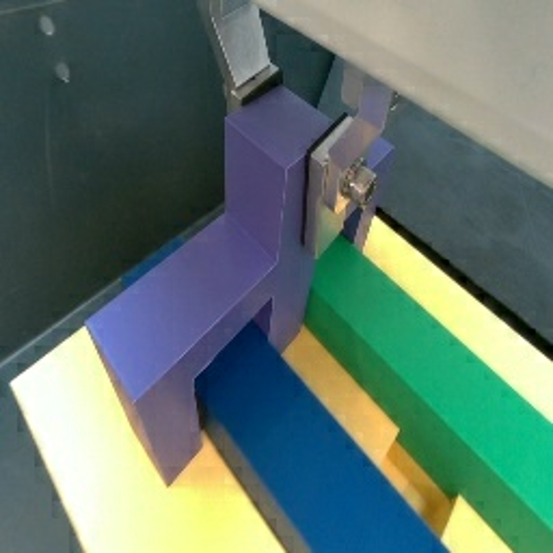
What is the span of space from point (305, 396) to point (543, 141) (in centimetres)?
11.0

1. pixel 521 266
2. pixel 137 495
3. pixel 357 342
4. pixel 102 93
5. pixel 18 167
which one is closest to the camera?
pixel 137 495

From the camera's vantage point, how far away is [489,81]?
0.207 feet

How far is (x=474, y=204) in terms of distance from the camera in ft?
0.969

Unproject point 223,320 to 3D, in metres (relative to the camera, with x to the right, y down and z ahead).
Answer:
(-0.016, 0.012, 0.117)

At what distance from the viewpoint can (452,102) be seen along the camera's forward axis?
6.9 centimetres

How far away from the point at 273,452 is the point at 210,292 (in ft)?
0.182

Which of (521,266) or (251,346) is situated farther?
(521,266)

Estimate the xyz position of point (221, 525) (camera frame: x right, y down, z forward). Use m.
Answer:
(-0.021, 0.080, 0.143)

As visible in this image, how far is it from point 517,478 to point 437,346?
5.1 cm

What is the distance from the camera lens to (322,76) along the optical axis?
365 mm

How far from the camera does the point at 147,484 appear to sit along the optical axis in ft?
0.486

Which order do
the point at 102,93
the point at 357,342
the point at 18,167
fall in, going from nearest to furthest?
1. the point at 357,342
2. the point at 18,167
3. the point at 102,93

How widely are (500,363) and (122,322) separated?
0.207m

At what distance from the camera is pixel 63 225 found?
0.231m

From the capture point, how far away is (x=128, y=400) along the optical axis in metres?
0.105

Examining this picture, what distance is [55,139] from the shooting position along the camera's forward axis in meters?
0.213

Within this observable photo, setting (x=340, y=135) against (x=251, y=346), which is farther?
(x=251, y=346)

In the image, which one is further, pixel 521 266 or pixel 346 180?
pixel 521 266

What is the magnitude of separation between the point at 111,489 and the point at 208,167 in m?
0.216

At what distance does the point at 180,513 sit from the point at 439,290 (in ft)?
0.604

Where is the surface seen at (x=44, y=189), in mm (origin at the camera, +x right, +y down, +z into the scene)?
(-147, -42, 216)

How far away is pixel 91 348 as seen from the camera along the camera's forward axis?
178 mm
